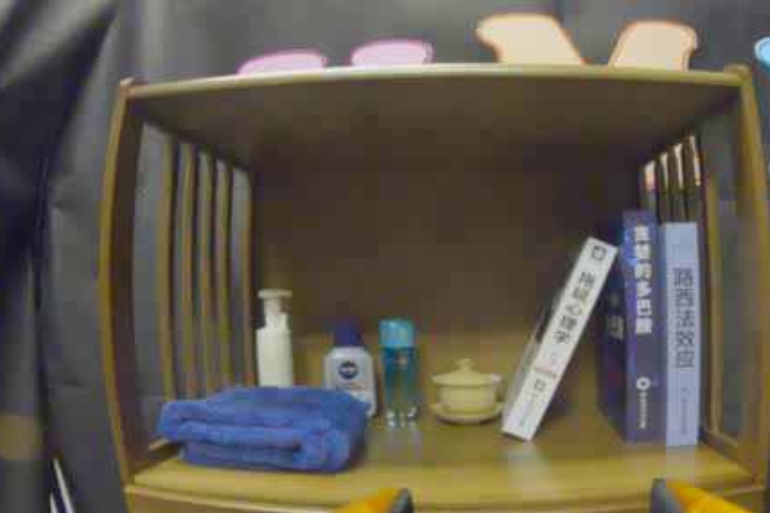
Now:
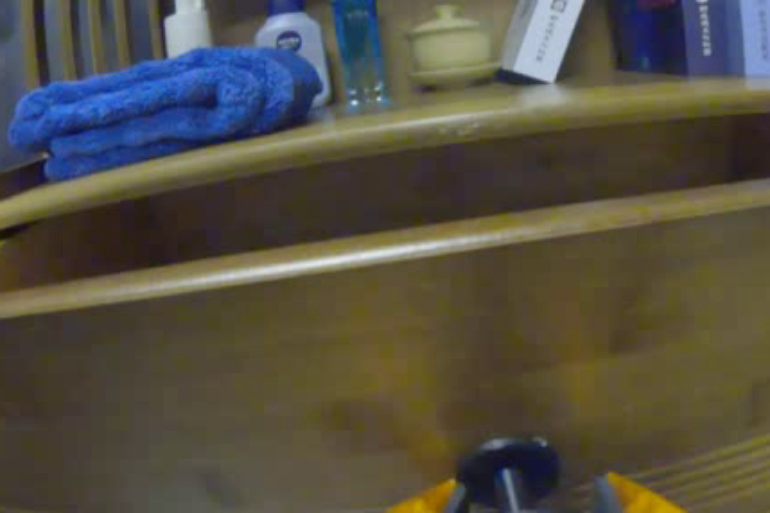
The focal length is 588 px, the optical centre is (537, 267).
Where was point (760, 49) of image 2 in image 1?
[680, 426]
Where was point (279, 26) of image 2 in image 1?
[341, 356]
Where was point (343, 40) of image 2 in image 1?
[388, 375]
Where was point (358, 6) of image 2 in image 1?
[400, 354]
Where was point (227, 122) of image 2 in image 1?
[307, 463]
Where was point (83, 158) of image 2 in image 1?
[210, 458]
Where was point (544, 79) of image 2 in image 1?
[526, 438]
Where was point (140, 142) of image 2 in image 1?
[249, 461]
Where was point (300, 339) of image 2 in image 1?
out of view
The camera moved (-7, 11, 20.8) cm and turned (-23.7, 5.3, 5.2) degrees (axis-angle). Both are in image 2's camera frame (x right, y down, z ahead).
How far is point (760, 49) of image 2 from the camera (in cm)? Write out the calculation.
Same point in image 1: (680, 426)
Lens distortion: too large to triangulate
Depth ~ 38.0 cm
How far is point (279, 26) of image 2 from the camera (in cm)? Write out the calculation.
Same point in image 1: (341, 356)
Lens distortion: too large to triangulate
Depth ~ 44.8 cm
